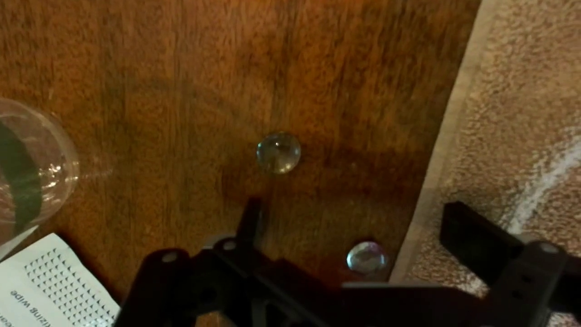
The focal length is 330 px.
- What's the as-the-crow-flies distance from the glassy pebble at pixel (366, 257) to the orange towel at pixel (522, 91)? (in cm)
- 9.9 centimeters
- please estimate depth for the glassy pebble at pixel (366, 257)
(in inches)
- 6.4 inches
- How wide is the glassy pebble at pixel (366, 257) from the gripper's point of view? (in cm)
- 1.9 centimeters
